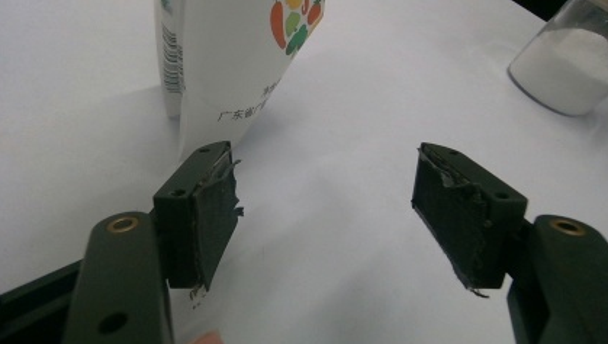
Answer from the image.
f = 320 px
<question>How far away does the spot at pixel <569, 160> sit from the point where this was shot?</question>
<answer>23.1 cm.</answer>
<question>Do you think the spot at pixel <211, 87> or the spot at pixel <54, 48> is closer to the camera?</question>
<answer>The spot at pixel <211, 87>.</answer>
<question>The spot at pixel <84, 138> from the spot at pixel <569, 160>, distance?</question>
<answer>30.4 cm.</answer>
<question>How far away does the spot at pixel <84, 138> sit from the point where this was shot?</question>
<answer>12.7 cm.</answer>
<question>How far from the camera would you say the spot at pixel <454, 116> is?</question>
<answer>22.2 cm.</answer>
